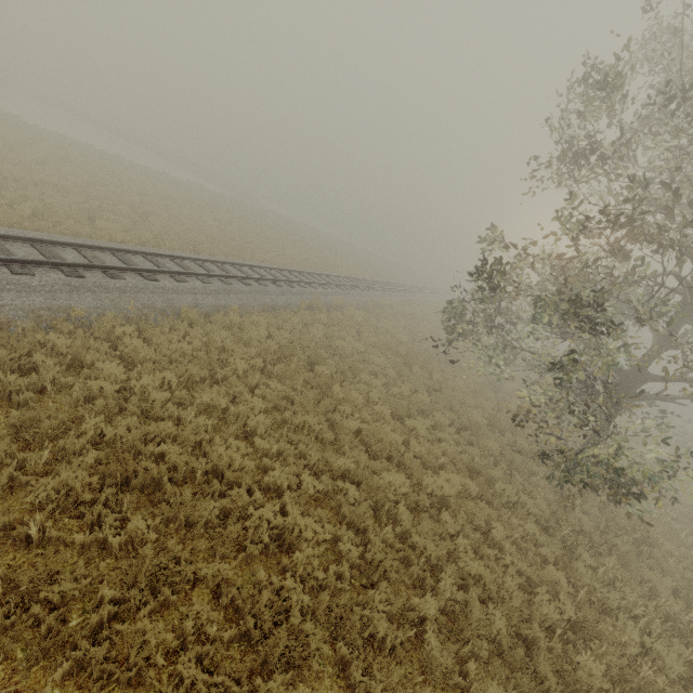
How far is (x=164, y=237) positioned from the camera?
1570 centimetres

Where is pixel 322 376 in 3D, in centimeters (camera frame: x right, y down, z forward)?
(-74, 90, 1046)

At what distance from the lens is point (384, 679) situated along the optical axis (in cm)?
414

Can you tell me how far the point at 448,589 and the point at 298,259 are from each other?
24710mm

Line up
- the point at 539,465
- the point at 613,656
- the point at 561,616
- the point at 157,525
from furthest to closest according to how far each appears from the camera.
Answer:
the point at 539,465 > the point at 561,616 > the point at 613,656 > the point at 157,525

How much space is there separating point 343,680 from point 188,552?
2.67m

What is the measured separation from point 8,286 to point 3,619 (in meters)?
7.17

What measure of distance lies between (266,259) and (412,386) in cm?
1335

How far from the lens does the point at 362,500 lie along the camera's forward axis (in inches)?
281

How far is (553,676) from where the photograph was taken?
5715mm

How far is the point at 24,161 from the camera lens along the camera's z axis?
17750mm

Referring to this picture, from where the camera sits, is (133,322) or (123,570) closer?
(123,570)

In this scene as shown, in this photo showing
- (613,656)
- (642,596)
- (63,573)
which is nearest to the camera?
(63,573)

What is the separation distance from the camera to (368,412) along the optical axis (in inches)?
415

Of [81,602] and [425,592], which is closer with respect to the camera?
[81,602]

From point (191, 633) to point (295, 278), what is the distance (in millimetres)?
17157

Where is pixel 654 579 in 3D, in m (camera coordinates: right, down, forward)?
(7.67, 5.81, 8.62)

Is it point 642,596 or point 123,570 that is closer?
point 123,570

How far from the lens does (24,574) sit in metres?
3.69

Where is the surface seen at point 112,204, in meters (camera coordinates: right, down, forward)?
(-12.62, -7.67, 18.66)

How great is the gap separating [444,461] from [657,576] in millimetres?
5670

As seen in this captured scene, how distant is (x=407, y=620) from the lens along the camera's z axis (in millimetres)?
5438
